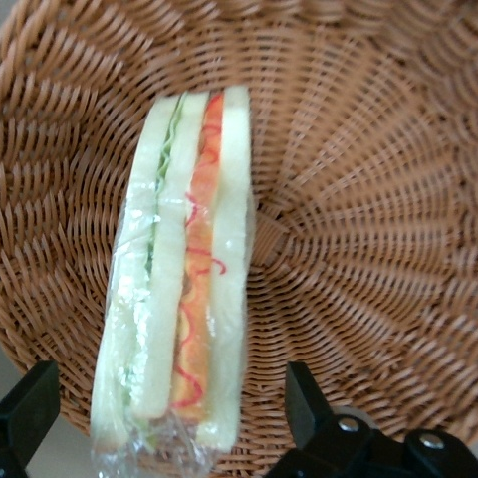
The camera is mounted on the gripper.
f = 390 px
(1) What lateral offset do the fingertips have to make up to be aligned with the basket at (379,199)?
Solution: right by 4.1 inches
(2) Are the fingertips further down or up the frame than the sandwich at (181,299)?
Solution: down
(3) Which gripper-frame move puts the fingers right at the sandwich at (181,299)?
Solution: right by 0.2 inches, then up by 1.5 inches, then back by 0.9 inches
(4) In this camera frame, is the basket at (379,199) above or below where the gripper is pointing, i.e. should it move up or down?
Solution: up
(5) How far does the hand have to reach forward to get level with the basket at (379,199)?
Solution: about 1.9 inches
